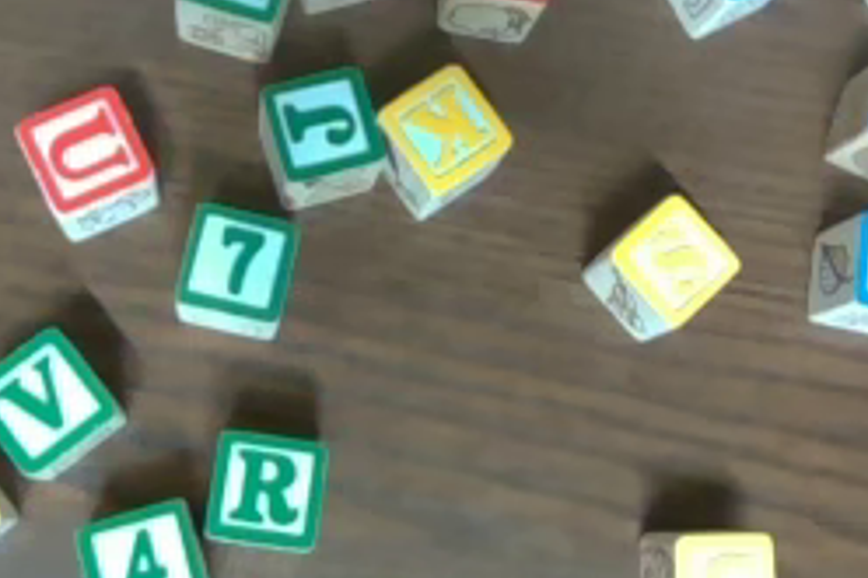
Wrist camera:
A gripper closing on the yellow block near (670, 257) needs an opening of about three centimetres.
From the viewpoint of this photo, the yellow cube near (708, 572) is thirty-two centimetres away.
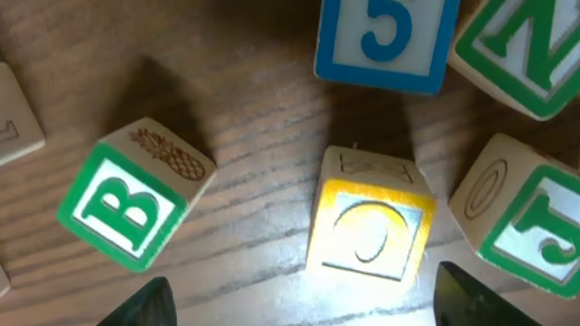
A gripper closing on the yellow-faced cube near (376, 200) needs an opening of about three centimetres.
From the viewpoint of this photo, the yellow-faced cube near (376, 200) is eleven centimetres away.
